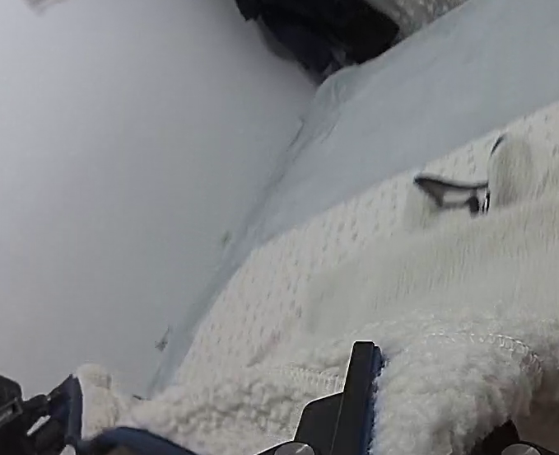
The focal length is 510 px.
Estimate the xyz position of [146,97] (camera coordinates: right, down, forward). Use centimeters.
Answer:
(-59.4, -54.4, 209.4)

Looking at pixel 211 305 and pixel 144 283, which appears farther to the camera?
pixel 144 283

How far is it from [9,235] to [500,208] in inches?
65.51

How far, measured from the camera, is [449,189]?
1.946 feet

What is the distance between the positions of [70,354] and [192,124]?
1.102 meters

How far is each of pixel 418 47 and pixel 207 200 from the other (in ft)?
3.799

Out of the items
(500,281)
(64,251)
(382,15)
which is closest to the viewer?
(500,281)

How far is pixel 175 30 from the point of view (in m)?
2.250

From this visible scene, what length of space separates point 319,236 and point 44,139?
53.10 inches

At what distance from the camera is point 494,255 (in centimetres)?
43.5

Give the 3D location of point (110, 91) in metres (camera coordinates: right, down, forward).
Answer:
(-0.731, -0.554, 2.002)

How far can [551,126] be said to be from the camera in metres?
0.570

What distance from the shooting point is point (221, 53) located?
2.371 metres

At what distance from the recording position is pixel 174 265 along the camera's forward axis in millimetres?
2025

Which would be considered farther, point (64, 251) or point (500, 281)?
point (64, 251)

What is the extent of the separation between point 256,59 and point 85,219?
1203 millimetres

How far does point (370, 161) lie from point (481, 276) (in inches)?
23.91

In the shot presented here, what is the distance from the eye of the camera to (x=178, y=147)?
7.017ft

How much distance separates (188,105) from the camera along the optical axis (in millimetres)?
2210

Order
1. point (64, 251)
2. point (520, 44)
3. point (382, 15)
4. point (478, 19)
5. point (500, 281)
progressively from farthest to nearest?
1. point (382, 15)
2. point (64, 251)
3. point (478, 19)
4. point (520, 44)
5. point (500, 281)

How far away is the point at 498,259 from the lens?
16.88 inches

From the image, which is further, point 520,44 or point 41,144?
point 41,144

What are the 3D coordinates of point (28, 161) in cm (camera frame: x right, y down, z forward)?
(-95.8, -23.7, 172.6)
